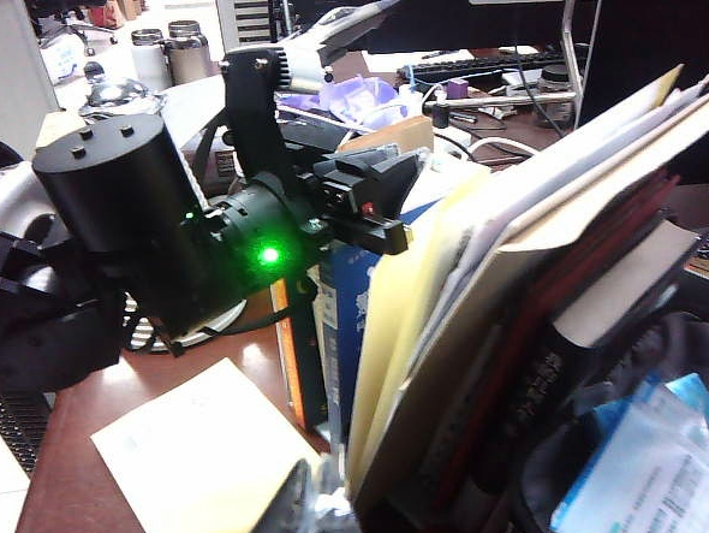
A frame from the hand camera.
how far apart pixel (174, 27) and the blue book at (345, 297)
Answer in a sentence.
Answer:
The blue book at (345, 297) lies at a distance from pixel (174, 27) of about 74.7 cm.
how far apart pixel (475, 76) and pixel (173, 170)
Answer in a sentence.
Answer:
Pixel (173, 170) lies at a distance from pixel (475, 76) of about 110.3 cm.
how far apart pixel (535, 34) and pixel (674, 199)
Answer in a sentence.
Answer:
Pixel (674, 199) lies at a distance from pixel (535, 34) of about 53.3 cm.
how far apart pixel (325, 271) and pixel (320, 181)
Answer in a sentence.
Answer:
Pixel (320, 181) lies at a distance from pixel (325, 271) of about 7.9 cm.
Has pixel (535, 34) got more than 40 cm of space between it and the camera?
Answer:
Yes.
